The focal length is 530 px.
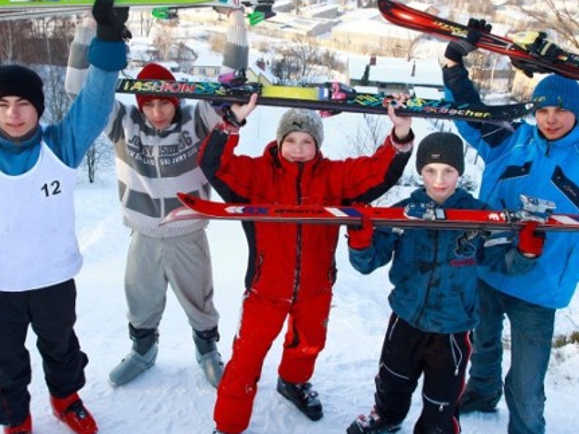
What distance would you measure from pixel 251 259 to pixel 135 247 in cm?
89

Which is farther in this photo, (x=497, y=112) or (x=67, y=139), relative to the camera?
(x=497, y=112)

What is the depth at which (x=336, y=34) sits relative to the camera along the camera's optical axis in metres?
63.0

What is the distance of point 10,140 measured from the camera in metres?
2.47

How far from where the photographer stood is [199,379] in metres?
3.61

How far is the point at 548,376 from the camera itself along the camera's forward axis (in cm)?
402

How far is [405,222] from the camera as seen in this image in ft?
8.55

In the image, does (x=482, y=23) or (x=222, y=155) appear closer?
(x=222, y=155)

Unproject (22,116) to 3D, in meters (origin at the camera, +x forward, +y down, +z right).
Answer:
(2.43, -0.47, -1.26)

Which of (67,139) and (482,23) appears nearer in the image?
(67,139)

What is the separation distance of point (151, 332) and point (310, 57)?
47329 millimetres

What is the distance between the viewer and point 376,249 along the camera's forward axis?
272 cm

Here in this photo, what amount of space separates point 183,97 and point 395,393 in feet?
6.62

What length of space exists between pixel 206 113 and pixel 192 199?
23.1 inches

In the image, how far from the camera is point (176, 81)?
9.91 ft

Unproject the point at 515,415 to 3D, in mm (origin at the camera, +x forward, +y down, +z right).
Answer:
(3009, 1089, 1235)

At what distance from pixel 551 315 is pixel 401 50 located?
59.5 m

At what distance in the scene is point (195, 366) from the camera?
12.5 ft

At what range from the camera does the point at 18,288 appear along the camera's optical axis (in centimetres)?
256

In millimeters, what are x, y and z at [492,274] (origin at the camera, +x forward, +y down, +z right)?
(2986, 315, 1113)

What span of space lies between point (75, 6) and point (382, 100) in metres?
2.01
